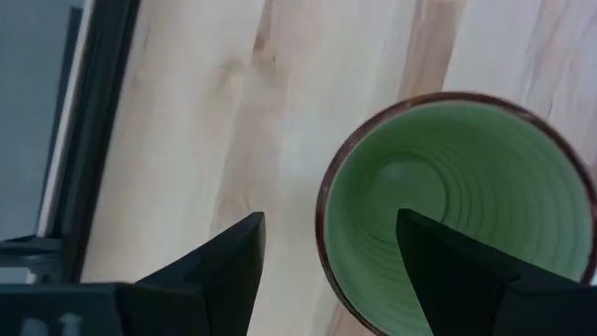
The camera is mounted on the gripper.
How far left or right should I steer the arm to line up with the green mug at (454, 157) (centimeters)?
Right by 6.7 centimeters
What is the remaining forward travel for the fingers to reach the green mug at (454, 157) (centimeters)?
About 4.8 centimeters
